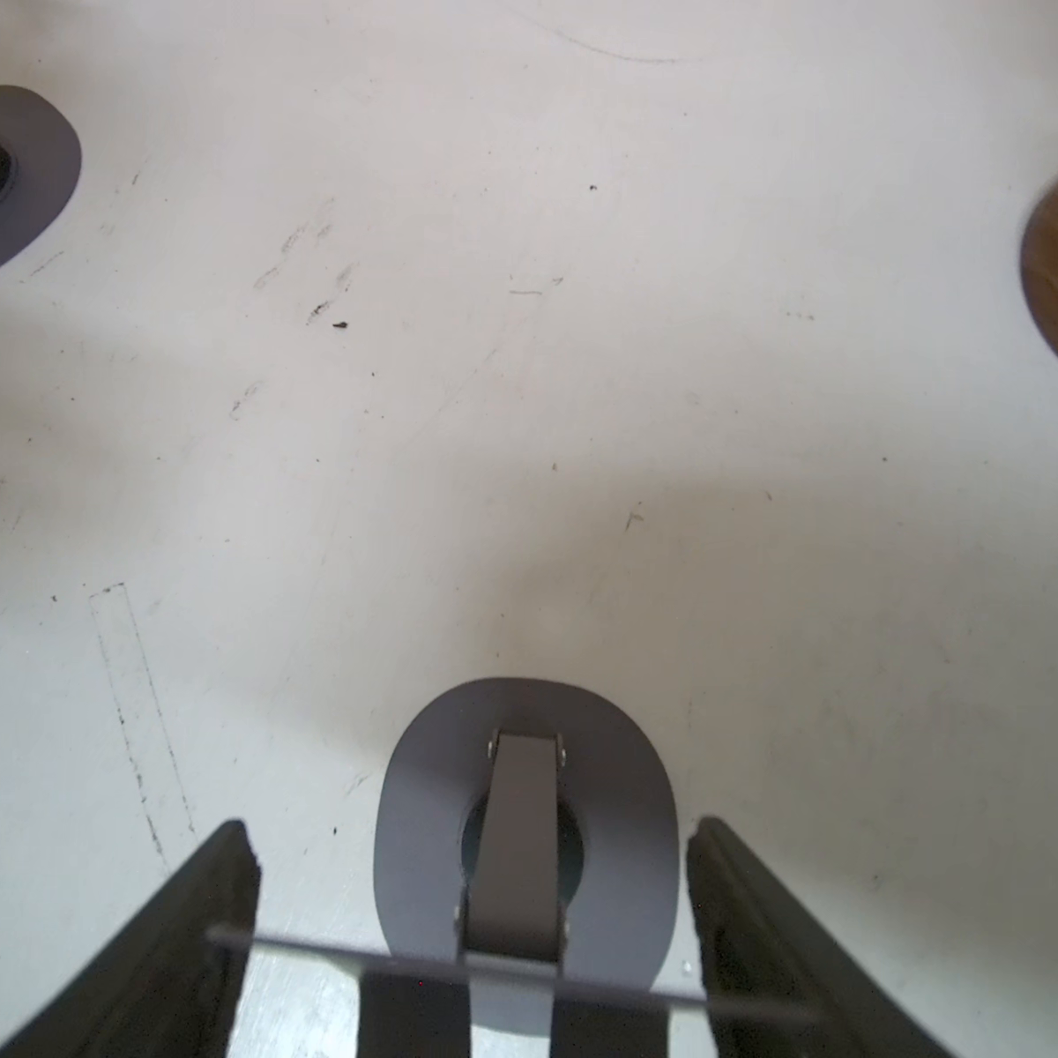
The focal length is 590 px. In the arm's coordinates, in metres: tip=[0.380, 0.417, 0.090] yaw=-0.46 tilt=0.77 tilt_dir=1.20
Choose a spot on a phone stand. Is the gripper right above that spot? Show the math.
Phone stand: at (521, 805)
Going straight down, the gripper lands at: (482, 806)
Gap right in the picture ≈ 0.010 m
Gap up in the picture ≈ 0.000 m
Picture right, in the arm's axes = (cos(yaw), sin(yaw)) = (cos(-0.46), sin(-0.46)) = (0.896, -0.444)
Picture up, in the arm's axes = (-sin(yaw), cos(yaw)) = (0.444, 0.896)
Move = gap right × picture right + gap up × picture up = 0.010 × (0.896, -0.444) + 0.000 × (0.444, 0.896) = (0.009, -0.004) m
Goal = tip + move = (0.380, 0.417) + (0.009, -0.004) = (0.389, 0.413) m
Distance to move = √(0.009² + (-0.004)²) = 0.010 m
Lined up (within 0.02 m)? 0.010 < 0.02, so yes
